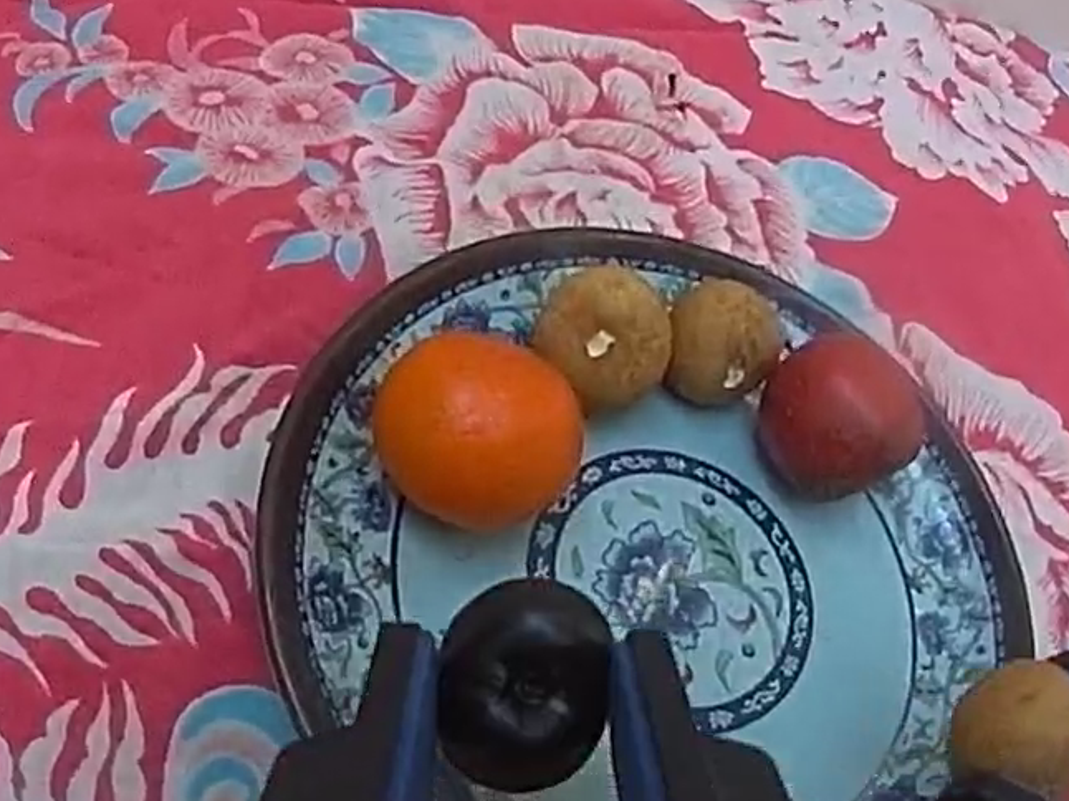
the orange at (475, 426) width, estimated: 3.4 cm.
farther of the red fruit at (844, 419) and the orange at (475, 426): The red fruit.
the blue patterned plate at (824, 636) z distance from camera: 18.3 cm.
